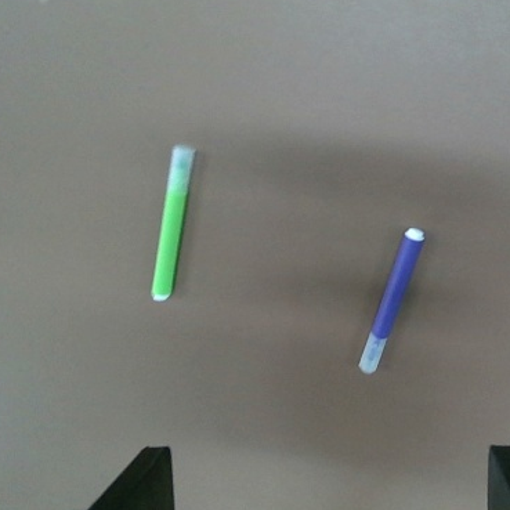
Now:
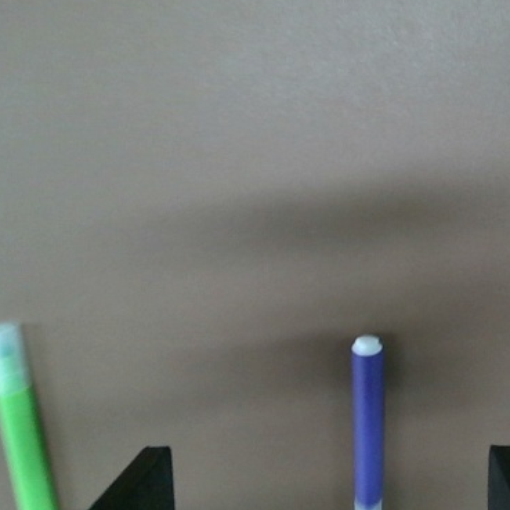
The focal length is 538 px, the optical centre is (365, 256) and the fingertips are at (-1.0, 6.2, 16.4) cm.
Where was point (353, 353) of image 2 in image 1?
[404, 236]
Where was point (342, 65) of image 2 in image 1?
[461, 53]
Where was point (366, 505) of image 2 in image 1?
[377, 337]
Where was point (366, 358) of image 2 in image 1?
[412, 243]
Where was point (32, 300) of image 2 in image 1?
[207, 138]
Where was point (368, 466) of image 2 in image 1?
[388, 312]
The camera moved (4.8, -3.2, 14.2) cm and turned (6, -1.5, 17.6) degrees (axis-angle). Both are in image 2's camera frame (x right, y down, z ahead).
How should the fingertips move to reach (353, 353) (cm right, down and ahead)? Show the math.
Same point in image 1: (404, 236)
Lens distortion: small
Corrected for the turn = (404, 236) rotated by (-6, 1.5, -17.6) degrees = (419, 278)
Disparity in y = 278 − 353 = -75 px
Pixels from centre = 278 − 256 = 22 px
Depth = (focal length × move down − pixels from centre × move ahead) / disparity = (538 × (-3.2) − 22 × 14.2) / (-75) = (-1721.6 − 312.4) / (-75) = -2034 / (-75) = 27.1 cm
Right of the camera = (x − centre x) × depth / focal length = (353 − 365) × 27.1 / 538 = -0.6 cm
Down from the camera = (y − centre y) × depth / focal length = (353 − 256) × 27.1 / 538 = 4.9 cm
Offset = (right, down, depth) − fingertips = (-0.6, 4.9, 27.1) − (-1.0, 6.2, 16.4) = (0.4, -1.3, 10.7) cm
Between the fingers? no
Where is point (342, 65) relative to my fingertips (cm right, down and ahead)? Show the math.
Same point in image 1: (461, 53)
Lens distortion: small
Corrected for the turn = (461, 53) rotated by (-6, 1.5, -17.6) degrees = (416, 93)
Disparity in x = 416 − 342 = 74 px
Pixels from centre = 416 − 365 = 51 px
Depth = (focal length × move right − pixels from centre × move ahead) / disparity = (538 × 4.8 − 51 × 14.2) / 74 = (2582.4 − 724.2) / 74 = 1858.2 / 74 = 25.1 cm
Right of the camera = (x − centre x) × depth / focal length = (342 − 365) × 25.1 / 538 = -1.1 cm
Down from the camera = (y − centre y) × depth / focal length = (65 − 256) × 25.1 / 538 = -8.9 cm
Offset = (right, down, depth) − fingertips = (-1.1, -8.9, 25.1) − (-1.0, 6.2, 16.4) = (-0.1, -15.1, 8.7) cm
Between the fingers? no
